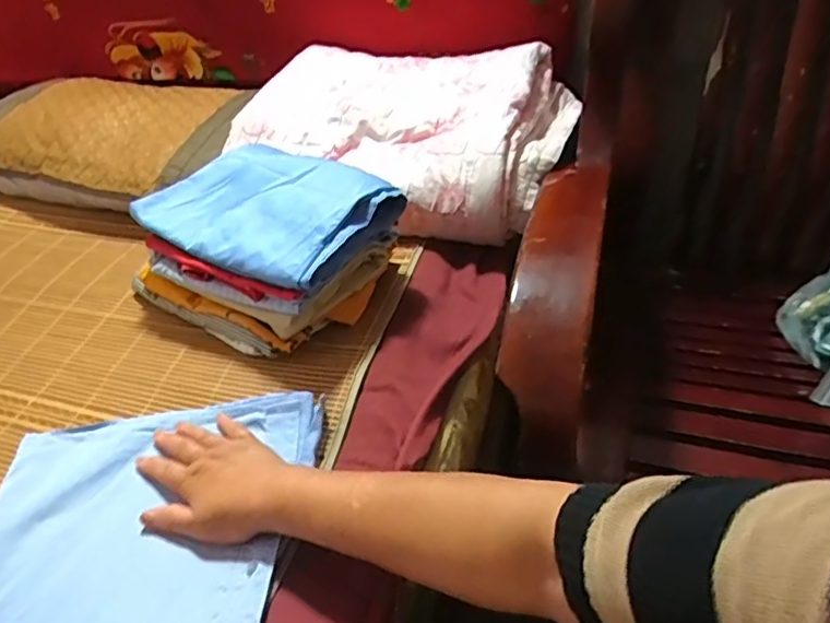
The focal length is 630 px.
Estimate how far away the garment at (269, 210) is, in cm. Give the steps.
Edges: (130, 212), (406, 198)
Actual span ≈ 31.8 cm
Span in pixels = sqrt((406 - 130)^2 + (212 - 198)^2) = 276 px
Distance from the camera = focal length * actual span / span in pixels = 630 * 31.8 / 276 = 72.6 cm
